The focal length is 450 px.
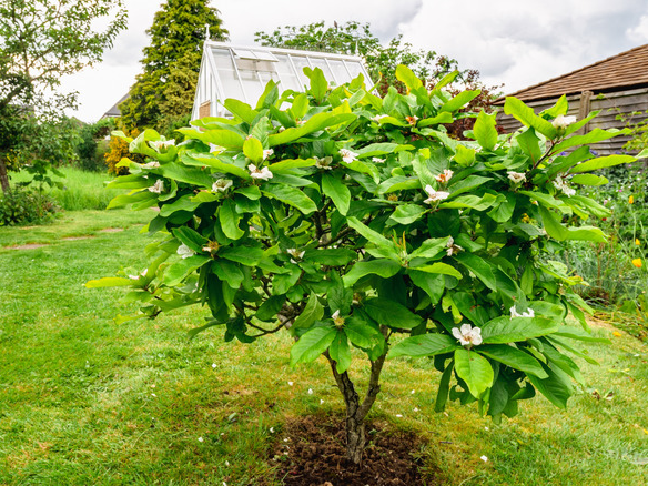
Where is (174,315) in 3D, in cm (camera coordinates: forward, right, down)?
(417, -135, 66)

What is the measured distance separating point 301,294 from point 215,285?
249 millimetres

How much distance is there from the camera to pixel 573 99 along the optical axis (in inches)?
412

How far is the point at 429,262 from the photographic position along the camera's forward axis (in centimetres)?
115

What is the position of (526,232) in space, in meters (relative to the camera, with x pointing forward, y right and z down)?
(1.27, 0.58, -0.03)

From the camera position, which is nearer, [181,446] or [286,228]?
[286,228]

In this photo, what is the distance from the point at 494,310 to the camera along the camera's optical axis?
1285 mm

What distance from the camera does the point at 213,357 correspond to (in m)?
3.29

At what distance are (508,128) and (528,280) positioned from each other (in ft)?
39.7

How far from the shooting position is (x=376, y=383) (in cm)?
196

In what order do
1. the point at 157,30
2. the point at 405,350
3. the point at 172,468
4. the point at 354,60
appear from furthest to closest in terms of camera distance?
1. the point at 157,30
2. the point at 354,60
3. the point at 172,468
4. the point at 405,350

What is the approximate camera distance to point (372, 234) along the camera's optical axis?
112 centimetres

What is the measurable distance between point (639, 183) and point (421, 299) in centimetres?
611

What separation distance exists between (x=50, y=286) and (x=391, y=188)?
4.94 metres

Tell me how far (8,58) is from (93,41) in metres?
1.57

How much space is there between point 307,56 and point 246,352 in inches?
494

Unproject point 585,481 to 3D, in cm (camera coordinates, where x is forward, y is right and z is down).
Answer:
(207, 122, 111)

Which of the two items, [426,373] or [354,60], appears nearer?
[426,373]

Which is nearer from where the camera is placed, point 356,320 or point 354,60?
point 356,320

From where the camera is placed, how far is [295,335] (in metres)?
1.36

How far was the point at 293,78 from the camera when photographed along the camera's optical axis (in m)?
13.3

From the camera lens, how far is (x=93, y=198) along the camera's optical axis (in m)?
12.1

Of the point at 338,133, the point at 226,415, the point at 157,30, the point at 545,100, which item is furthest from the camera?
the point at 157,30
